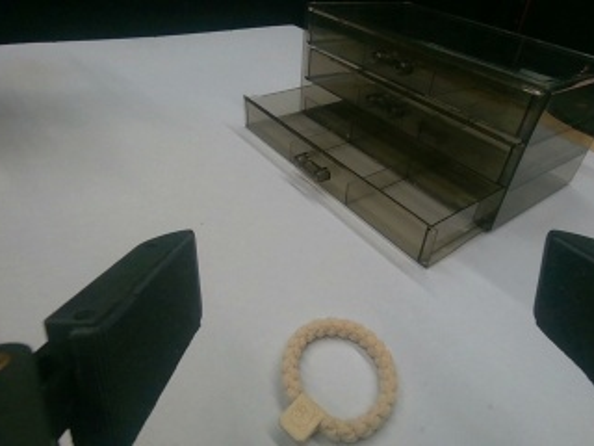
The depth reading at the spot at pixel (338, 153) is 13.8 inches.
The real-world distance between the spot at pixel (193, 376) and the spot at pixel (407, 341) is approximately 4.1 inches.
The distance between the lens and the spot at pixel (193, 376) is 7.1 inches.
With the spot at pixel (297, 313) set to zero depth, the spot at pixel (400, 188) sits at 3.8 inches.
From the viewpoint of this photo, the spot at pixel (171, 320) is 3.2 inches away.
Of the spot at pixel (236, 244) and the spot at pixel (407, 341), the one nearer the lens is the spot at pixel (407, 341).
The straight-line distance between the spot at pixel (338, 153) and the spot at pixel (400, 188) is 2.7 inches.
